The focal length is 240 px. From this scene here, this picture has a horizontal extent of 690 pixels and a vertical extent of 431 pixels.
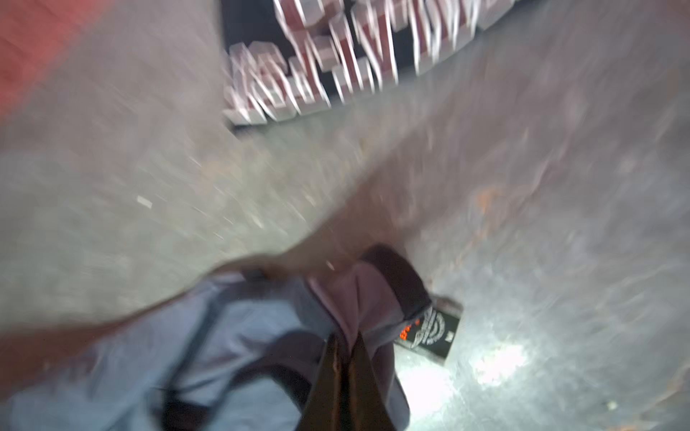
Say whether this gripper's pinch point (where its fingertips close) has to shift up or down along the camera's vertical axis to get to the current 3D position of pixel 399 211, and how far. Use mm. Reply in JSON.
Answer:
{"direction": "up", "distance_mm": 50}

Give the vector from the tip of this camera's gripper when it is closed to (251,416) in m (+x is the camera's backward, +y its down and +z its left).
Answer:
(-0.107, 0.111, 0.073)

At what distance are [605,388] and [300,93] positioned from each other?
10.86 inches

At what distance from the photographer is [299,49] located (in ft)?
0.669

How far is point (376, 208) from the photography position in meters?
0.202

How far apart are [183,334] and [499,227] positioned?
284 millimetres

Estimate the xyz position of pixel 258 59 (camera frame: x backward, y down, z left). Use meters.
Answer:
(-0.211, -0.123, 0.071)

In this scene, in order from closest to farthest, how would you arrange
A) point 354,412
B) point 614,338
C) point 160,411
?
point 354,412
point 614,338
point 160,411

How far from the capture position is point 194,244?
0.257 meters

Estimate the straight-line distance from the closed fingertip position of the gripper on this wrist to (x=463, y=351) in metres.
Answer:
0.128

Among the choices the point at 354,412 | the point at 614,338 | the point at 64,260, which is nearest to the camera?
the point at 354,412

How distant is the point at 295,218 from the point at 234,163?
0.090 metres

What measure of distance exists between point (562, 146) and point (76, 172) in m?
0.542

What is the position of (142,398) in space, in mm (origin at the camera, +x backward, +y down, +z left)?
(-223, 163, 183)

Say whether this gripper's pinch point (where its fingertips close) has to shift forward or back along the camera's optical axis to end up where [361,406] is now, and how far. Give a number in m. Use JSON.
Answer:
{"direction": "back", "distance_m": 0.034}

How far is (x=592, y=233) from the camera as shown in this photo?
158 millimetres

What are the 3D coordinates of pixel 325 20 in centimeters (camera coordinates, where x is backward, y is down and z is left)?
(-20.4, -15.0, 1.3)

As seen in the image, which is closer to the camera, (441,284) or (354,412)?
(354,412)

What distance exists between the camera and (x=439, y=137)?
0.192 m

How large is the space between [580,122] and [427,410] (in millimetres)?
218

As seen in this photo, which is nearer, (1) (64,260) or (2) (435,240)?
(2) (435,240)

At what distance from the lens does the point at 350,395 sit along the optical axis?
6.6 cm

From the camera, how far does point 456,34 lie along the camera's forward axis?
0.548 ft

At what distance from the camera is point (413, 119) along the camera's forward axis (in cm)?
20.0

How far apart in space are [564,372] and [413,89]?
8.44 inches

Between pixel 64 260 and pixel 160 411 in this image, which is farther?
pixel 64 260

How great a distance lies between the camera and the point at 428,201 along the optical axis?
19.0 centimetres
